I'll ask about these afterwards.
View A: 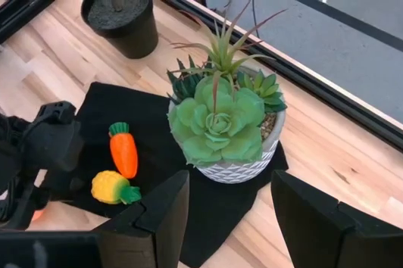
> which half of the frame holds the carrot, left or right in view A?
left
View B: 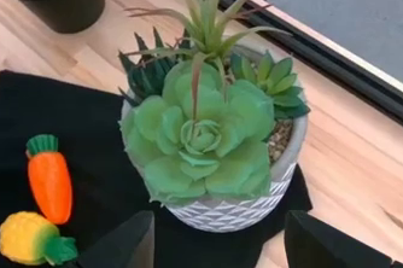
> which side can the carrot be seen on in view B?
left
